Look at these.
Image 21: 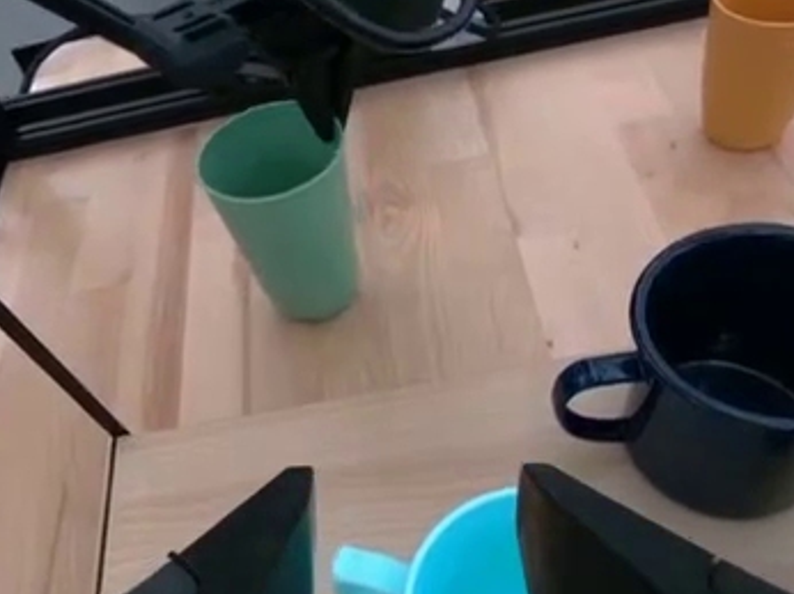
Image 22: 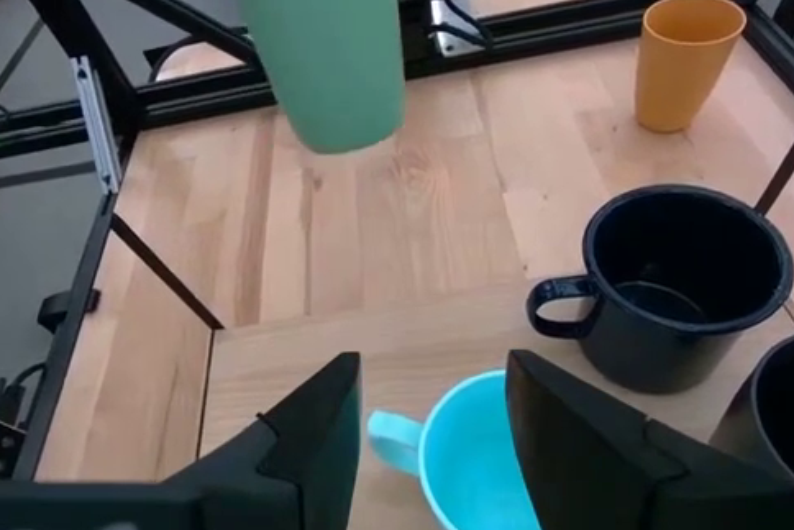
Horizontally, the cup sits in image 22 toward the right.
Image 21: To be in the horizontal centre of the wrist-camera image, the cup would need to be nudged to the right.
